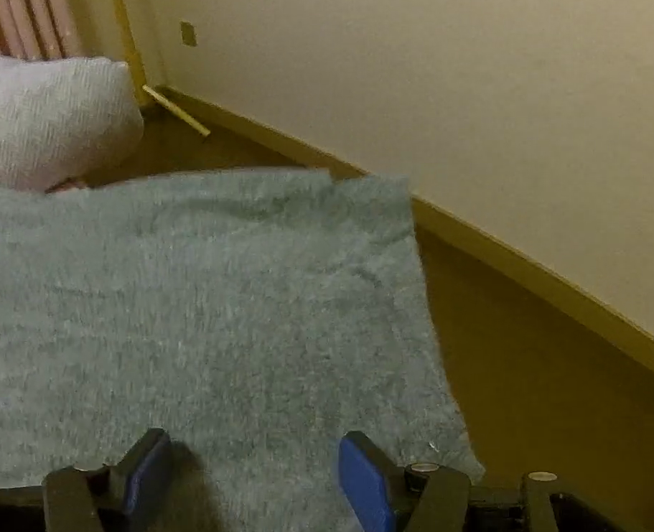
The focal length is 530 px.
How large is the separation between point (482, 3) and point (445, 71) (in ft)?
0.643

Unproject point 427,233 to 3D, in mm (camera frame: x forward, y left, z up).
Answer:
(1377, -260, 85)

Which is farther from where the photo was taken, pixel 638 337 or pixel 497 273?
pixel 497 273

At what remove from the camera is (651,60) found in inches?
30.73

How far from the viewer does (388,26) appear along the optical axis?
115.0 centimetres

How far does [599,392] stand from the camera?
3.294 feet

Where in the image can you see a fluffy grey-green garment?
(143, 307)

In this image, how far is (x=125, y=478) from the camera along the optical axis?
9.1cm

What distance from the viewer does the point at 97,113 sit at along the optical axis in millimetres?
647

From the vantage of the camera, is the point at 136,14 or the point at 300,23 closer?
the point at 300,23

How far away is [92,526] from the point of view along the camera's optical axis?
0.067 m

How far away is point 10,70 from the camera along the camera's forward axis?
30.23 inches

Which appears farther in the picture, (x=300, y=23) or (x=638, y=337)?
(x=300, y=23)

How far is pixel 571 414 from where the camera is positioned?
97.2 cm

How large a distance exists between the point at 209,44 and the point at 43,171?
3.854 ft

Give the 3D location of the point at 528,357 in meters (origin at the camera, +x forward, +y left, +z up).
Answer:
(1.079, -0.431, -0.185)

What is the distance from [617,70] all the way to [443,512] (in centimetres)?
100.6

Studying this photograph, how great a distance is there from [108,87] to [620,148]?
898 mm

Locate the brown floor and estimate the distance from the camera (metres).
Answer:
(574, 393), 1.006 metres
